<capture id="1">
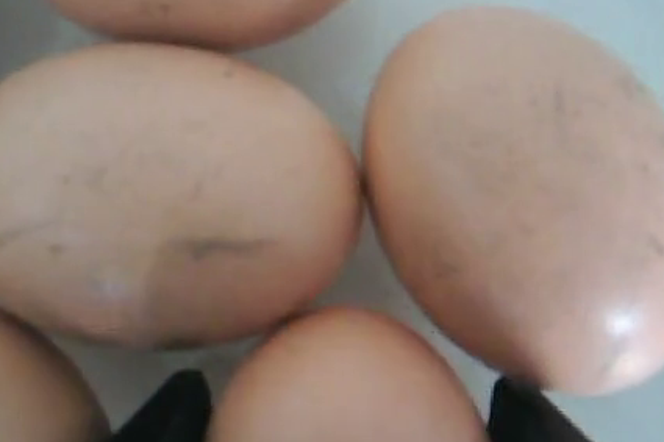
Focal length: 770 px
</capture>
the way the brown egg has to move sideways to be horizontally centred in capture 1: left.
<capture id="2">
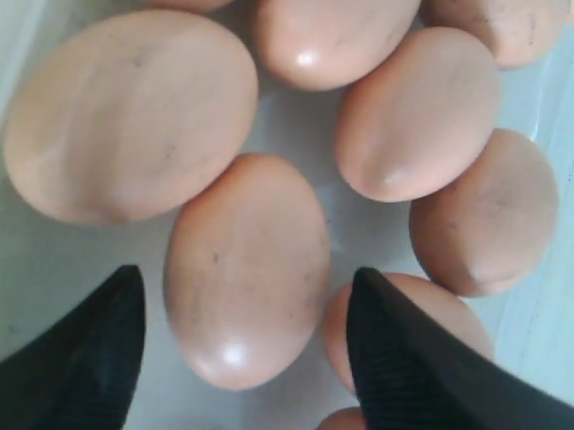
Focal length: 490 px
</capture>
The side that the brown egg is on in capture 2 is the left.
